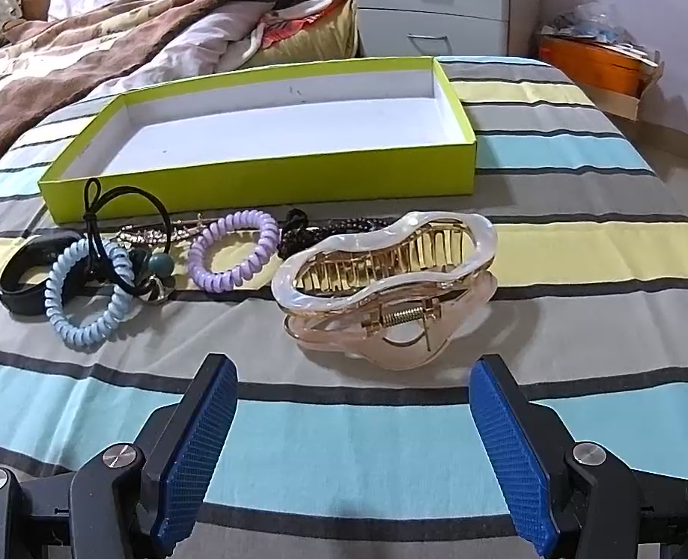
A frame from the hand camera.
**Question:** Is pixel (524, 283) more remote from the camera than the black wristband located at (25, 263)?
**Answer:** No

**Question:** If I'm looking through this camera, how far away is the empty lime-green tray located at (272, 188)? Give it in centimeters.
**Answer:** 24.6 centimeters

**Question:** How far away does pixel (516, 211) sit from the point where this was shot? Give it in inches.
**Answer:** 9.2 inches

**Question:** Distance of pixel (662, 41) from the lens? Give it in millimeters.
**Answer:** 963 millimeters

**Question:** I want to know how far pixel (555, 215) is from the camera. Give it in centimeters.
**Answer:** 23.0 centimeters

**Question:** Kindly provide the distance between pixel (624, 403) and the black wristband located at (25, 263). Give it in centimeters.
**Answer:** 31.9 centimeters

